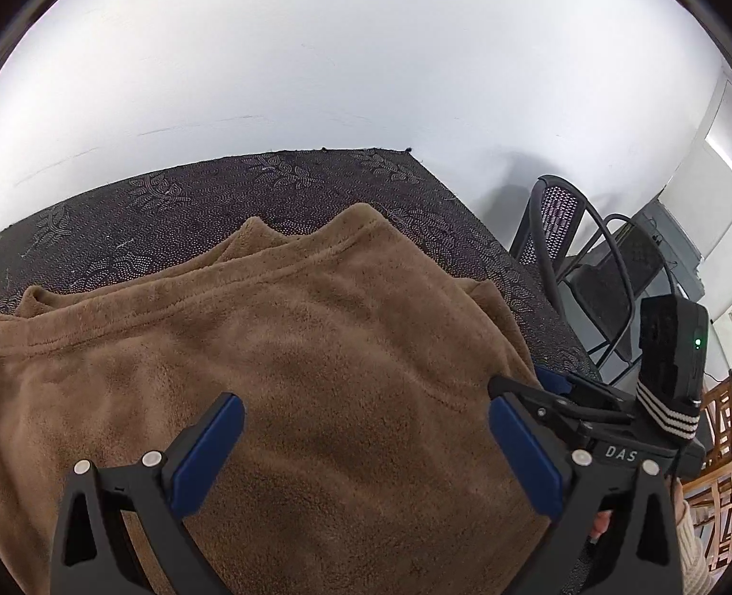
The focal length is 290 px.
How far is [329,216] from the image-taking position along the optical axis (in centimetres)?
30.6

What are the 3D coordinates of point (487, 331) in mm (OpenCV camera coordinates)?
(79, 22, 180)

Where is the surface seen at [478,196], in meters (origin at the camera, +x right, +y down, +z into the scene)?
(0.286, -0.259, 0.682)

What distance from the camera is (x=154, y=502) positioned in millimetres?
44

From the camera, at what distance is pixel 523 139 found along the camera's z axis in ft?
1.84

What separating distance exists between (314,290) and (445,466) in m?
0.13

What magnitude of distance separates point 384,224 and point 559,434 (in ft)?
0.63

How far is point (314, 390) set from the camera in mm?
143

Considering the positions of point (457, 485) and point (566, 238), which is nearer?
point (457, 485)

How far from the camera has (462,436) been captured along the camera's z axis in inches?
5.73

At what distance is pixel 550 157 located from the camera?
2.168 ft

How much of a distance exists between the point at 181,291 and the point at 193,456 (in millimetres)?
124

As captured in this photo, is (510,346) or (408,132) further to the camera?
(408,132)

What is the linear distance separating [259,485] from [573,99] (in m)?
0.92

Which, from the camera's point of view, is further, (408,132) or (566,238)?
(566,238)

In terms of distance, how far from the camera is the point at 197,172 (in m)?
0.31

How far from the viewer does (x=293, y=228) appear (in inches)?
11.02

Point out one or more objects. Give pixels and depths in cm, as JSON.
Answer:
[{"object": "dark dotted tabletop", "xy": [190, 199], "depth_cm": 27.5}]
